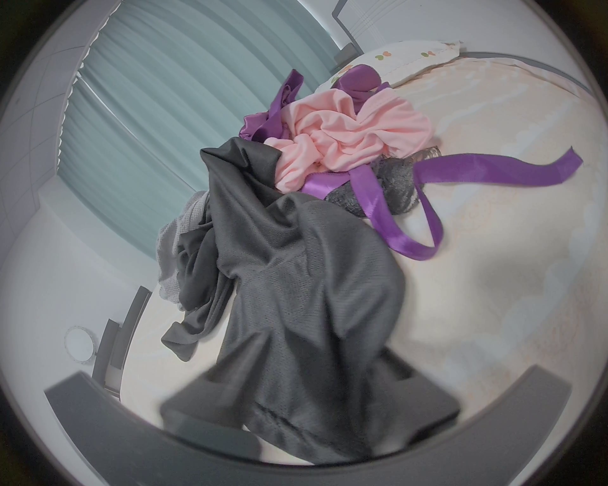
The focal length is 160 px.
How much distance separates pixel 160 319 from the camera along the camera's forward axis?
0.353 meters

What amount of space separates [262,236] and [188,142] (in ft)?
5.152

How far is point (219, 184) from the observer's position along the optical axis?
0.151 metres

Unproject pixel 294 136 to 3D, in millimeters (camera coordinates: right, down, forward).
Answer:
(-10, -119, 162)

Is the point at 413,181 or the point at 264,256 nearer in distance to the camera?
the point at 413,181

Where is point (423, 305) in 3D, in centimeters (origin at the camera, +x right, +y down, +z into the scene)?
(5.6, 2.9, 6.3)

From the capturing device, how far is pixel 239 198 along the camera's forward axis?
0.459 ft

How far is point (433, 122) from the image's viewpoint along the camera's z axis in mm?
121

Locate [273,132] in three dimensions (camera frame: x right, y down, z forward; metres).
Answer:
(-0.032, -0.120, 0.156)

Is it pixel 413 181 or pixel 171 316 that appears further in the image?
pixel 171 316

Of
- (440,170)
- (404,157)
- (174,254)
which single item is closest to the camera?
(440,170)

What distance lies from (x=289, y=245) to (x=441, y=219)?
107 millimetres

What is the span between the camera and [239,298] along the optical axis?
0.129 meters

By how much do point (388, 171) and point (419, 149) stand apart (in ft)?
0.109

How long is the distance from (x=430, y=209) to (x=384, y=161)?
0.065m

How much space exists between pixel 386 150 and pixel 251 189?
0.433 ft

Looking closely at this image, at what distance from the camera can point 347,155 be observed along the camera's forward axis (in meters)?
0.150

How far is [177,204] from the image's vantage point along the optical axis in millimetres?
1456

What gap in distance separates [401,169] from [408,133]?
3.7cm

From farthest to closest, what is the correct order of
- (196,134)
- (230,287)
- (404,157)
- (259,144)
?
(196,134), (230,287), (259,144), (404,157)

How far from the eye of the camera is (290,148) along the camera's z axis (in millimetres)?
150

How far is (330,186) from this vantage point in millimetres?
145
